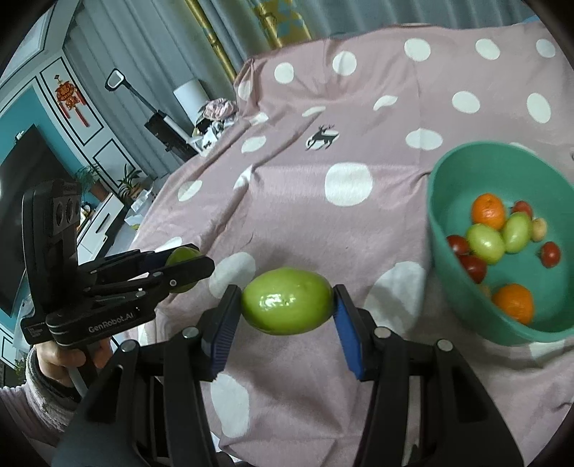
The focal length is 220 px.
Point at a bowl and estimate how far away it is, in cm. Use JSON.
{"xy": [444, 200], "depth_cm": 17.9}
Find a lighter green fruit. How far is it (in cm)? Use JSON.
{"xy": [286, 300], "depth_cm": 9.7}
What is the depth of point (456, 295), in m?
0.12
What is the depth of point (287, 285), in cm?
10.1
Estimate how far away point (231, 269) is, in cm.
28.2
